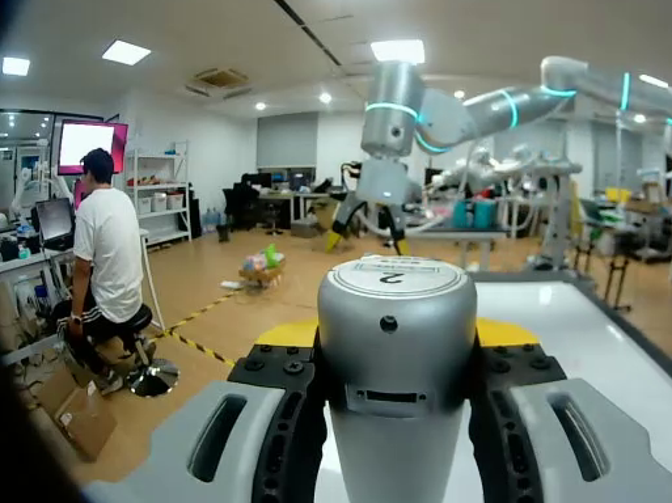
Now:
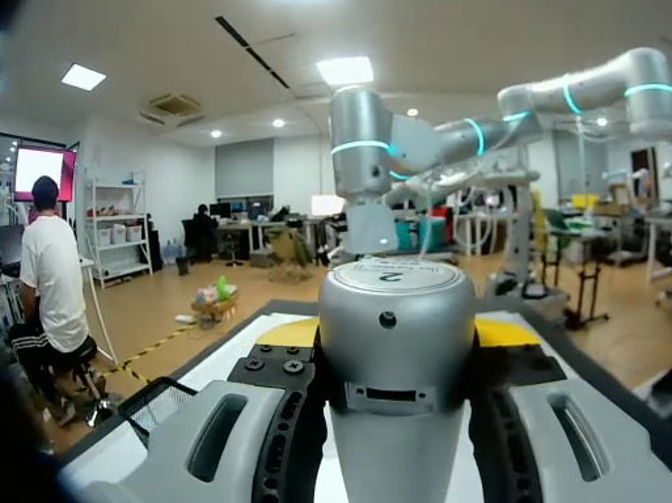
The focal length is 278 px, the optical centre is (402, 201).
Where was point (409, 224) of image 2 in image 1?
[466, 205]
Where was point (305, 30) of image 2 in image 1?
[362, 13]
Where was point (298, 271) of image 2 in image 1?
[340, 242]
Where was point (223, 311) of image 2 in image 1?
[271, 278]
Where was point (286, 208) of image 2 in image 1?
[329, 181]
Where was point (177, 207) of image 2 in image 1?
[218, 176]
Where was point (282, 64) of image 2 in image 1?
[335, 43]
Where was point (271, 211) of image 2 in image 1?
[314, 183]
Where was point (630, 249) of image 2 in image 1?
[657, 247]
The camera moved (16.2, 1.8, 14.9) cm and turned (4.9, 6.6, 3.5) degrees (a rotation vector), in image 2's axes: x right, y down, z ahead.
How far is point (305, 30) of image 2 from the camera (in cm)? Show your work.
In image 1: (362, 13)
Lens distortion: too large to triangulate
Depth by eye ≈ 212.8 cm
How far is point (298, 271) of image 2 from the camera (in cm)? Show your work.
In image 1: (340, 242)
Lens distortion: too large to triangulate
Depth by eye ≈ 400.7 cm
